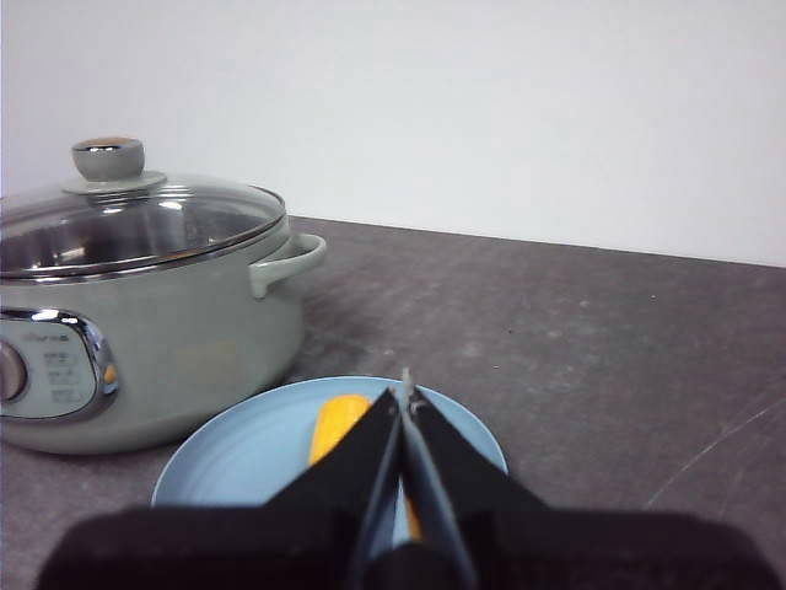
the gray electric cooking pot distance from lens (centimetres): 32.7
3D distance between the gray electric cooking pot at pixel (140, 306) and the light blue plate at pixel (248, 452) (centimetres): 11.7
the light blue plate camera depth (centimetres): 36.6
